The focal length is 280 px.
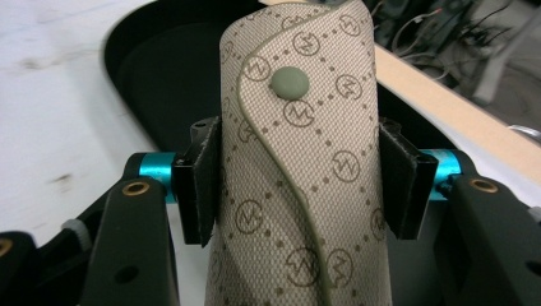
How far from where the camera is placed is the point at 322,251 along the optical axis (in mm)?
73

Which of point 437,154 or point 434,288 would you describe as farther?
point 434,288

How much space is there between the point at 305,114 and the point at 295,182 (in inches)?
0.82

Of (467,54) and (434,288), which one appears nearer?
(434,288)

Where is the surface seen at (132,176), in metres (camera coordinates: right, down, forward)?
(-0.038, 0.007, 0.077)

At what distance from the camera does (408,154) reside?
7.7cm

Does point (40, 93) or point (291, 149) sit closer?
point (291, 149)

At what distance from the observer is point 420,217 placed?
0.079 m

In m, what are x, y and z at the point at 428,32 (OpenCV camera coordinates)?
(0.747, -0.569, 1.301)

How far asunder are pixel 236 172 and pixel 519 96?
172.3 cm

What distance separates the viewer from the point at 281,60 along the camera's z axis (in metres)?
0.085

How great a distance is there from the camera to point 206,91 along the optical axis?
22.2 cm

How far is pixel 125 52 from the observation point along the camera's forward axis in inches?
8.83

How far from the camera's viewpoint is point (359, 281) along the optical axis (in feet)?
0.248

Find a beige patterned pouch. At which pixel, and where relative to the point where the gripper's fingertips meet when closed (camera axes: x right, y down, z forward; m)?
[296, 158], offset (-0.001, -0.005, -0.034)

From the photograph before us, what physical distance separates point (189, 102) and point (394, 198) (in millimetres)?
171

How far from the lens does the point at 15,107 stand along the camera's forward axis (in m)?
0.194

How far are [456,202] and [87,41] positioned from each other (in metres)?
0.292
